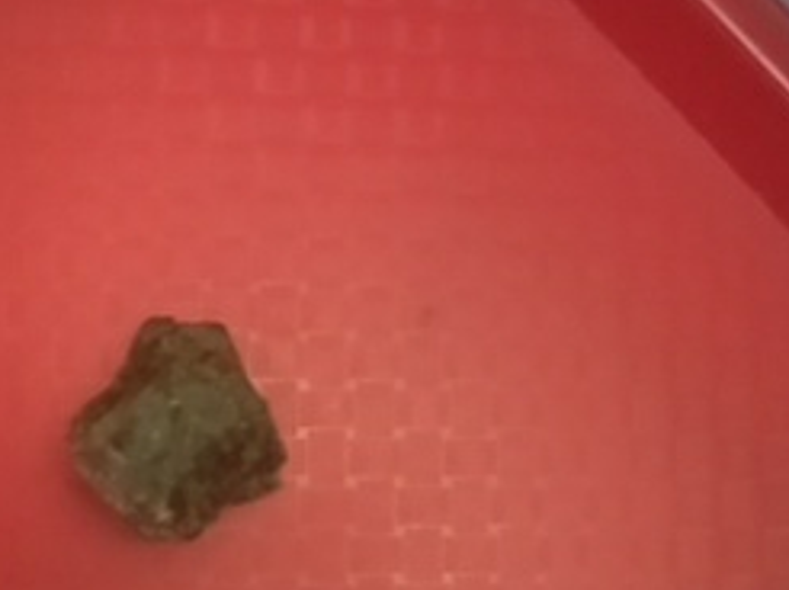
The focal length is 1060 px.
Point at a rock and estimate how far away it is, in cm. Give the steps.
Position in the image: (181, 428)
Edge pixels: (80, 482), (252, 382)
Size in the image = sqrt((252 - 80)**2 + (482 - 382)**2) = 199 px
True size ~ 3.1 cm
Depth = focal length * true size / size in the image = 1060 * 3.1 / 199 = 16.5 cm
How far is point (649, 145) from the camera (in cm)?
18.6
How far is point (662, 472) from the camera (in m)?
0.184
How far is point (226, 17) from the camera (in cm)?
18.3
